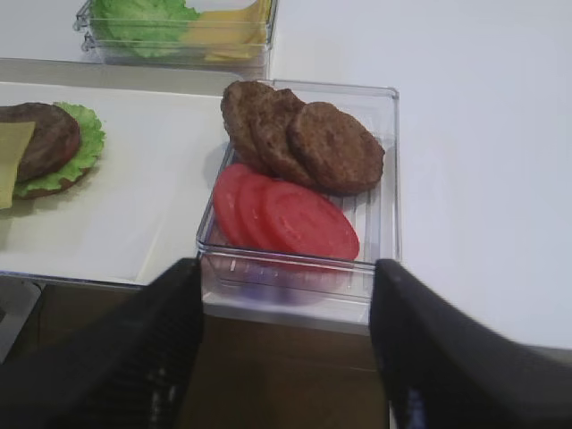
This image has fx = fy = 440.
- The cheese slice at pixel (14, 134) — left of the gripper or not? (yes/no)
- Yes.
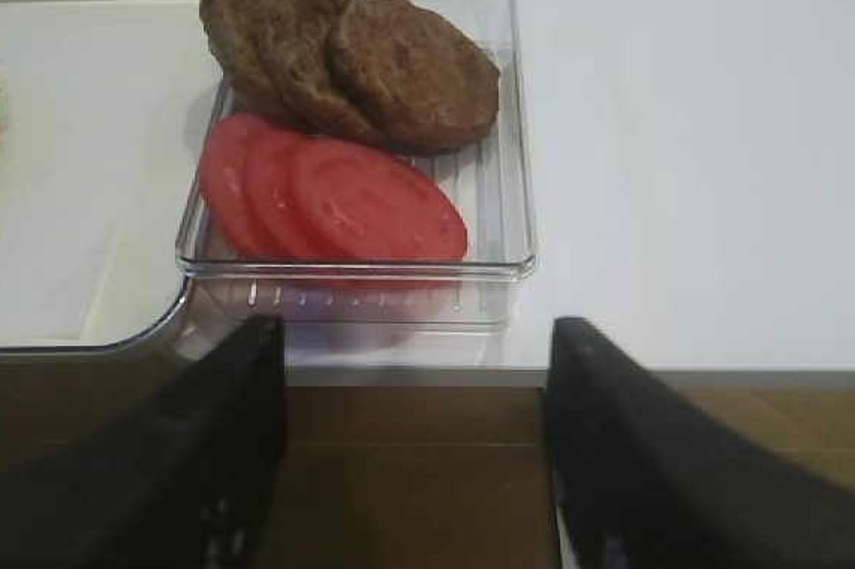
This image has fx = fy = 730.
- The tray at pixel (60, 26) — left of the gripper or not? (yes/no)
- Yes.
